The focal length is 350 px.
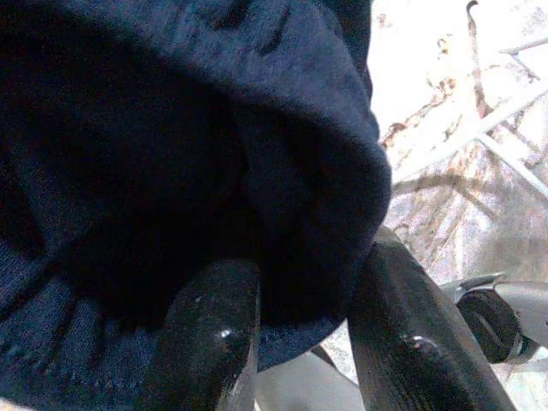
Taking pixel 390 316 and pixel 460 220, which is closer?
pixel 390 316

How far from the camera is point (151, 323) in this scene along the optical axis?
0.087 m

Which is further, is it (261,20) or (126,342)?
(126,342)

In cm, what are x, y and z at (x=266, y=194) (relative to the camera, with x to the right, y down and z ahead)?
(-0.3, -0.3, 8.7)

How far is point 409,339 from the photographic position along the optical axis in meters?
0.056

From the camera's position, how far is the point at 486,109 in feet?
2.844

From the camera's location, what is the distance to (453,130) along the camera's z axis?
0.840 meters

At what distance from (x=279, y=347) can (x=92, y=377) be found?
4.2cm

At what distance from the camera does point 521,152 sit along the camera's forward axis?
872mm

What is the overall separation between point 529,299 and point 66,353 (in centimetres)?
45.0

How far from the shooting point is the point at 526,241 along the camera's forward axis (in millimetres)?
855

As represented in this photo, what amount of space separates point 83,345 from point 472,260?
34.97 inches

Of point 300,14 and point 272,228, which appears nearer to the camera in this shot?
point 300,14

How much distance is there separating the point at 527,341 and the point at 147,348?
44.2 centimetres

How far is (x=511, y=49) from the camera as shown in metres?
0.721

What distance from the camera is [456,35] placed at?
865mm

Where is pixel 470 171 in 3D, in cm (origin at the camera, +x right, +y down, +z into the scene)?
(45.8, -8.0, 83.3)

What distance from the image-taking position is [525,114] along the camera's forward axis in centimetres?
88.5

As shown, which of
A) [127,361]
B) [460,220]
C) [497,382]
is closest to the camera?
[497,382]

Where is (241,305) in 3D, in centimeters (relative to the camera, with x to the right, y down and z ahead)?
(-0.6, 1.7, 6.1)

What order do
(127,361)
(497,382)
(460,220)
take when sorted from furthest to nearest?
1. (460,220)
2. (127,361)
3. (497,382)
